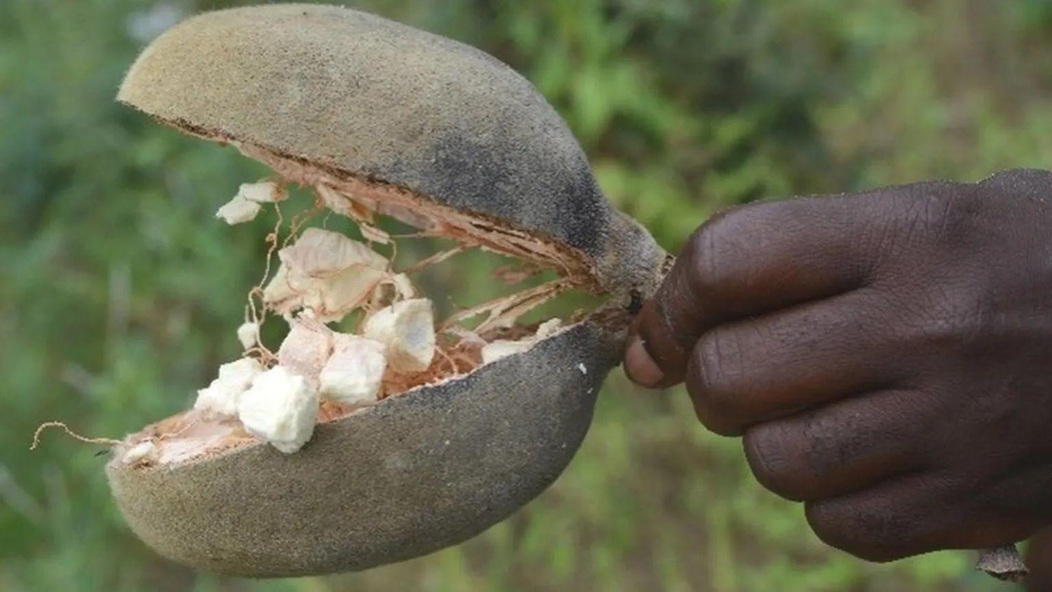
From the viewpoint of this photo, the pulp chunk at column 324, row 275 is 39.1cm away.
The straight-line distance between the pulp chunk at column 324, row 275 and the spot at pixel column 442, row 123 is 5.9cm.
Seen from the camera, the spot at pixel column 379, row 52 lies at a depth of 35.5cm.
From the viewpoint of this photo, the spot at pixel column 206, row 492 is 35.0cm away.
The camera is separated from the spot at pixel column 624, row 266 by 37.7cm.
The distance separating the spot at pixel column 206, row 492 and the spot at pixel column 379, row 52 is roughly 9.8cm.
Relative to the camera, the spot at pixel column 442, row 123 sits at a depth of 35.0cm.
